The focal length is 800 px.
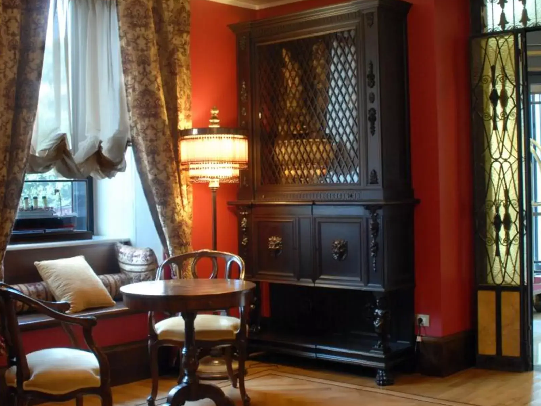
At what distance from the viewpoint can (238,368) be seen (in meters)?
4.92

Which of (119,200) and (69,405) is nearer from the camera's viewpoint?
(69,405)

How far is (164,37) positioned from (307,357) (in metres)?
2.47

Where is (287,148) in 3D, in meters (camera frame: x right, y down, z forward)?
(0.12, -0.40, 5.88)

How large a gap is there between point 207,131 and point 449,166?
1.71 m

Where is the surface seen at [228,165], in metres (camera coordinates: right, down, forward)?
(-0.29, -0.26, 5.43)

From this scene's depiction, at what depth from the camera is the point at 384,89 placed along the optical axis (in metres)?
5.34

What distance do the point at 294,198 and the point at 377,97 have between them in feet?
3.10

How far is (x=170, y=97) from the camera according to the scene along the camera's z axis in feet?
18.5

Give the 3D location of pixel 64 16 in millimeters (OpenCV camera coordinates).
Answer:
(-1362, -1230, 5207)

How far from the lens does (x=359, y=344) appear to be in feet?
18.1

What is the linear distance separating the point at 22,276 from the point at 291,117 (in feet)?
7.20

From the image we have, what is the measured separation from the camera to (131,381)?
17.7 feet

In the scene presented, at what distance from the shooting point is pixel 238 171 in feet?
18.3

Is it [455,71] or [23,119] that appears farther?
[455,71]

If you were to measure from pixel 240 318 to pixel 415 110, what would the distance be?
1963 mm

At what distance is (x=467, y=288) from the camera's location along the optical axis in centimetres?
574

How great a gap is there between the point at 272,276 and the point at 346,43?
176 cm

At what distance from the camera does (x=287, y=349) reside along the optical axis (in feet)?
18.8

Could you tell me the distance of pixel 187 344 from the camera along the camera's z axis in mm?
4458
